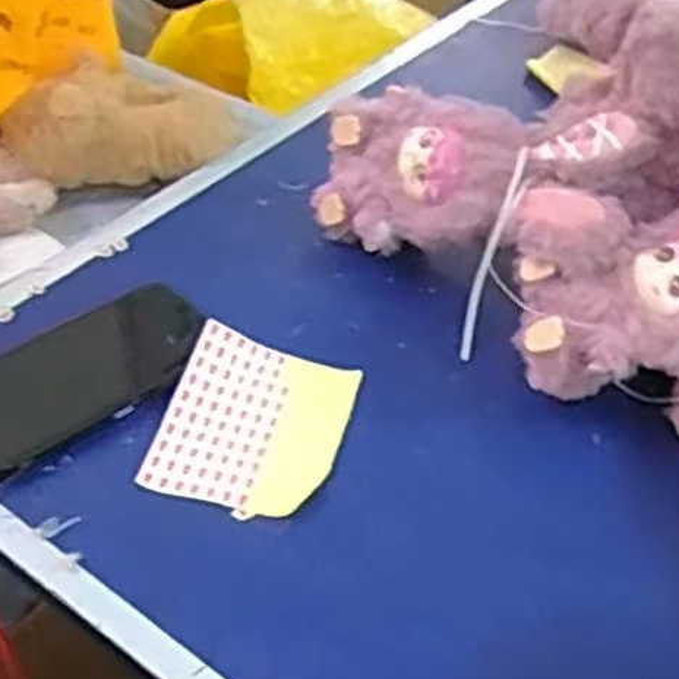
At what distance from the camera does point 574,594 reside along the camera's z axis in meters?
0.531

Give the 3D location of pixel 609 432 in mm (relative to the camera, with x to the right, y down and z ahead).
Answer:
(160, 55, 607)

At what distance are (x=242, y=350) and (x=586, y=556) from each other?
23.2 cm

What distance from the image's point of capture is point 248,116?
0.808 metres

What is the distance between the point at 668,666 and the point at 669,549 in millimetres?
76

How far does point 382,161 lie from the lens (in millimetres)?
697

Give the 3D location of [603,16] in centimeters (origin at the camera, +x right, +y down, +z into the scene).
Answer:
(18.9, -22.9, 75.7)

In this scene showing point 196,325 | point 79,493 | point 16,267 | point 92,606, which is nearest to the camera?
point 92,606

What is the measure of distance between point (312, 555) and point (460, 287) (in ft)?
0.734

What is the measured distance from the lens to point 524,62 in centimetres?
92.5

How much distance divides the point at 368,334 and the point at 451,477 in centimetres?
11.9

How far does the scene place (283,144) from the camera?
0.798 metres

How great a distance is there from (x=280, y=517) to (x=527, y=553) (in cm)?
13.5

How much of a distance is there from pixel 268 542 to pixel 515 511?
0.459ft

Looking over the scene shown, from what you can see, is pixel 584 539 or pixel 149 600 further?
pixel 584 539

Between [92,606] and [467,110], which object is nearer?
[92,606]

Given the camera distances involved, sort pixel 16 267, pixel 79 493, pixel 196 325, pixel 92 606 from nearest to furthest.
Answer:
pixel 92 606 → pixel 79 493 → pixel 196 325 → pixel 16 267

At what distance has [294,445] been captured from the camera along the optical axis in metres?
0.581

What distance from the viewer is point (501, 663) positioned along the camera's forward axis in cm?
49.4

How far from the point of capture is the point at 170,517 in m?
0.545

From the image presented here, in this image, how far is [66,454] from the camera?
56.1cm

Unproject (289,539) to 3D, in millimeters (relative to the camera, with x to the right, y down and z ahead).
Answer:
(-27, 106, 539)

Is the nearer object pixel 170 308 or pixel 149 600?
pixel 149 600
